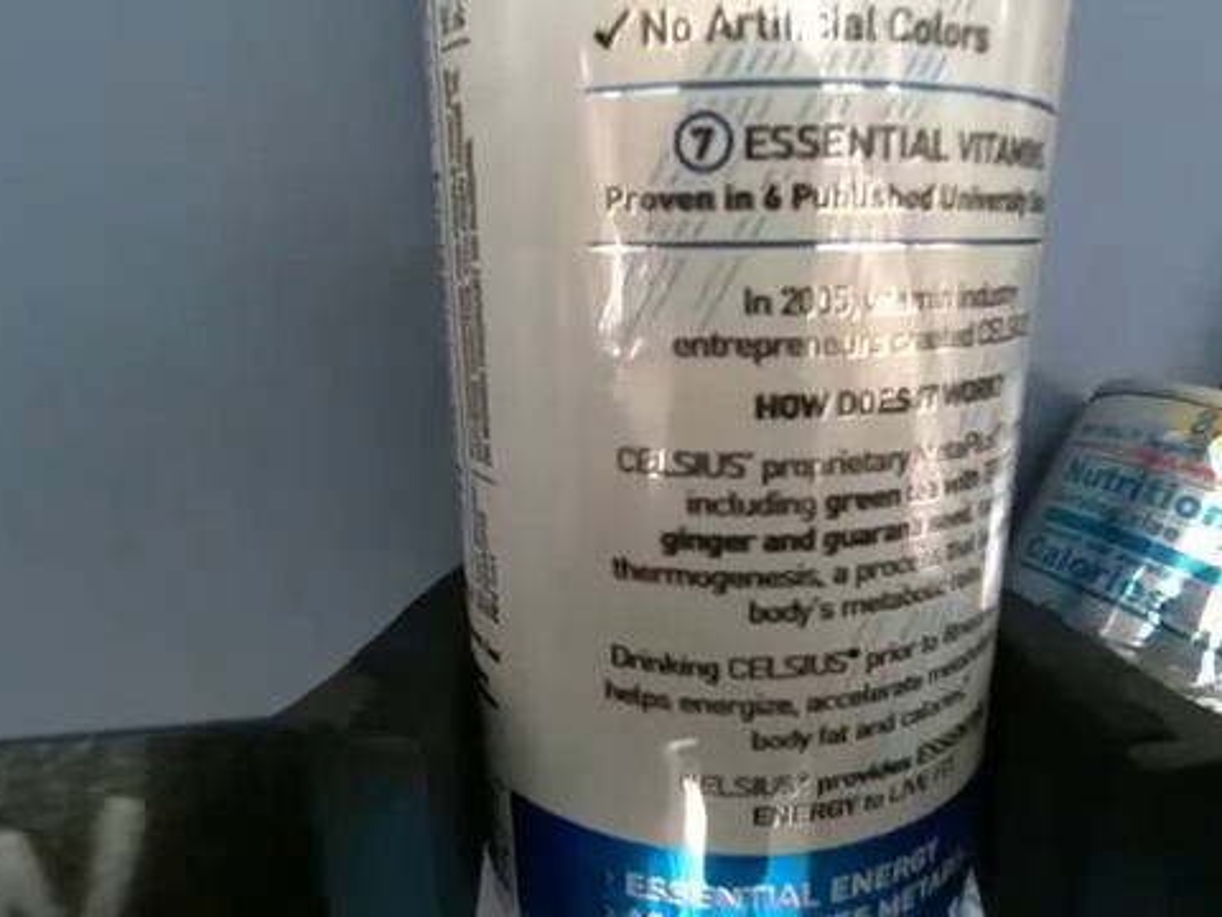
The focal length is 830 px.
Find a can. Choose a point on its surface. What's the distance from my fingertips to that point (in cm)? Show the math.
Where the fingertips would meet: at (723, 599), depth ≈ 10.9 cm
Can: at (749, 436), depth ≈ 6.2 cm
Ahead = object depth - fingertip depth = 6.2 - 10.9 = -4.7 cm
Right of the fingertips ≈ -0.3 cm
Down from the fingertips ≈ -2.0 cm
Total distance = sqrt(ahead^2 + right^2 + down^2) = sqrt((-4.7)^2 + (-0.3)^2 + (-2.0)^2) = 5.1 cm
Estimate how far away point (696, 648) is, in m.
0.07
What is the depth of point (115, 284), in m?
0.10
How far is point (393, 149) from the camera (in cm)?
10.3
